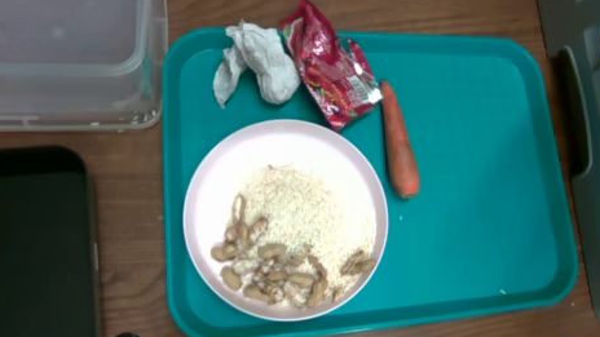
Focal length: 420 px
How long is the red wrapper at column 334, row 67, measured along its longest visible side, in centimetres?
That's around 12.2 cm.

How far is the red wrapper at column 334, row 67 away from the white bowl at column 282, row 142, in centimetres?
They're about 9.6 cm apart.

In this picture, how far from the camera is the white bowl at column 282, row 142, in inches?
Approximately 15.9 in.

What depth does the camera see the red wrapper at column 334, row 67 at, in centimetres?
It's 42.7 cm away.

